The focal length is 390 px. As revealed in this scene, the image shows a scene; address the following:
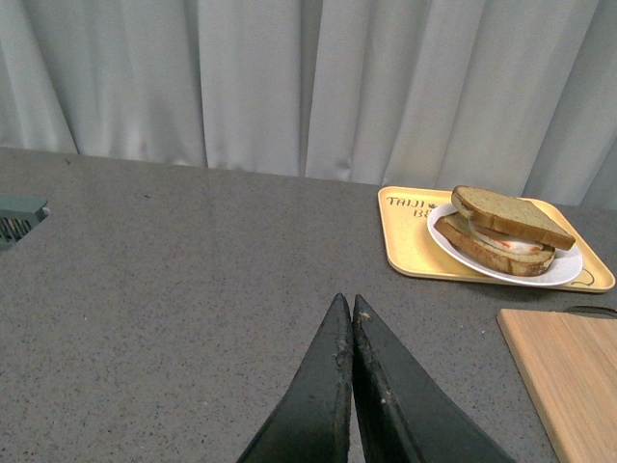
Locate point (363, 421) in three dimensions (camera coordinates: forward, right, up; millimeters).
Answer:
(82, 12, -39)

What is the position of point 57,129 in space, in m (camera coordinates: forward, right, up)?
(0.705, -0.464, 0.199)

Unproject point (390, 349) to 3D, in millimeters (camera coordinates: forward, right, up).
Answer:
(76, 16, -22)

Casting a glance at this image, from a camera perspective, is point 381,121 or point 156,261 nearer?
point 156,261

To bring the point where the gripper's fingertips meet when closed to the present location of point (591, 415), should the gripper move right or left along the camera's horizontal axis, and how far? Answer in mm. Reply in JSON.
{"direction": "right", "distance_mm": 244}

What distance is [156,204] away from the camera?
61.0cm

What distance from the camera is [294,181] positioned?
0.699 metres

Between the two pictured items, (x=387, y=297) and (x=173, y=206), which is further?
(x=173, y=206)

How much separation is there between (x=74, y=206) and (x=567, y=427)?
0.676m

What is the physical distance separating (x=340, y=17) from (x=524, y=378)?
508 millimetres

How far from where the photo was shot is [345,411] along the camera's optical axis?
0.062 meters

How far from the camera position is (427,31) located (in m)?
0.531

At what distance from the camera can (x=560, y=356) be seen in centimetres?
39.3

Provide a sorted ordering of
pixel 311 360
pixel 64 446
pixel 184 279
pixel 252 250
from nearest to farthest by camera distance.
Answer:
pixel 311 360 → pixel 64 446 → pixel 184 279 → pixel 252 250

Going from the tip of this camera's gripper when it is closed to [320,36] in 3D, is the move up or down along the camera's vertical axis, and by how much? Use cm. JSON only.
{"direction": "up", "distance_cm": 31.1}

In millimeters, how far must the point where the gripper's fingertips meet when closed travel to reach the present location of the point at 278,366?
299

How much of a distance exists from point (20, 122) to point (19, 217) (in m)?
0.242

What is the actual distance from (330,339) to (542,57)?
637mm

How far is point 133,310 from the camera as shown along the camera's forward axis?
42.7 centimetres

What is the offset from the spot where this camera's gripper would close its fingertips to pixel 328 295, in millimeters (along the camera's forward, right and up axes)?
(363, 14, -52)

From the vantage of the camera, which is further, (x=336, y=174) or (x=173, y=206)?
(x=336, y=174)

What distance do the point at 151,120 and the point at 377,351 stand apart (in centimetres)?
69.9

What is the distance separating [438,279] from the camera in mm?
505

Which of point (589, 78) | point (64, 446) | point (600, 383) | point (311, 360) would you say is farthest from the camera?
point (589, 78)

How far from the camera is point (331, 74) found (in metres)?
0.589

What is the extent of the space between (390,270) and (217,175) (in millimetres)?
369

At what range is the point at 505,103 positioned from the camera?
59.2 cm
